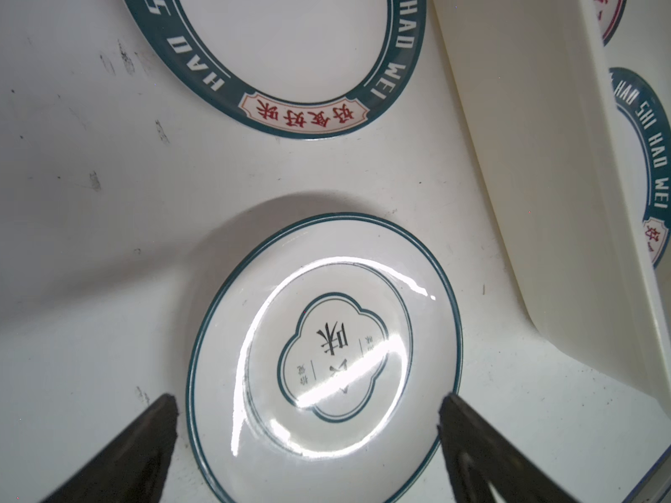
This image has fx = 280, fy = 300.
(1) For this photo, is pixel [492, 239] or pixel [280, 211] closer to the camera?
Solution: Pixel [280, 211].
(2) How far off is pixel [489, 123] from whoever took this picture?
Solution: 202 millimeters.
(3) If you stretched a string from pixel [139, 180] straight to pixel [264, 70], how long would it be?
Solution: 89 millimeters.
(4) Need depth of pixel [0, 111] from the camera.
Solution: 112 millimeters.
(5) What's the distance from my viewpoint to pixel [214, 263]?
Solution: 152 millimeters.
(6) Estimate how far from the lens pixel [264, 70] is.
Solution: 156 millimeters.
